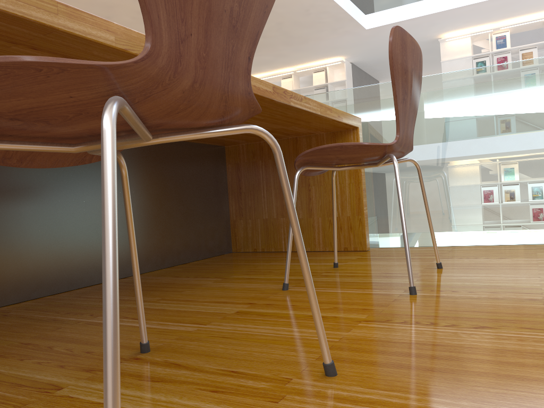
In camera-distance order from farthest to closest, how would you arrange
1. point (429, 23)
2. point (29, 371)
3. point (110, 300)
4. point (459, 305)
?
point (429, 23) → point (459, 305) → point (29, 371) → point (110, 300)

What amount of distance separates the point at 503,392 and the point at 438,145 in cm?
165

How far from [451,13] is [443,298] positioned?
22.1 ft

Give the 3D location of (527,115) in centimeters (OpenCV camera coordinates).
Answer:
(106, -37, 195)

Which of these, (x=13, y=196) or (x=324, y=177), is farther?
(x=324, y=177)

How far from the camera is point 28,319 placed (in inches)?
47.0

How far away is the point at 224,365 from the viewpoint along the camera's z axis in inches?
29.7

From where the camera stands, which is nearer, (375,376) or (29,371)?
(375,376)

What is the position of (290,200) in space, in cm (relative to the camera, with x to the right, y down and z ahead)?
(3, 0, 65)

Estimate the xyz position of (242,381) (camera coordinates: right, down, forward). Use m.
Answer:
(-0.04, 0.26, 0.68)

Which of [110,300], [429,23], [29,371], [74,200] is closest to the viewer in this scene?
[110,300]

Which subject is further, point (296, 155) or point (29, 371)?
point (296, 155)

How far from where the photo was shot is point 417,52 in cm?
137

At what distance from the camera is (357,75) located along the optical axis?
9181 millimetres

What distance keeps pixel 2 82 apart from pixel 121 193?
1447mm

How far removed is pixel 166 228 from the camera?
6.66 feet

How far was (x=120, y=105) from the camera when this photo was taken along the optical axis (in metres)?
0.41

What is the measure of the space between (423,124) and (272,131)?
685 mm

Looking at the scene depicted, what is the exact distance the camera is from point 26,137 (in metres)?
0.59

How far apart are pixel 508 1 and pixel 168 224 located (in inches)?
252

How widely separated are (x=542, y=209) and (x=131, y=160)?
5.53ft

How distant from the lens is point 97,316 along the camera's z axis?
1.17 metres

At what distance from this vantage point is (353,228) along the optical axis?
215cm
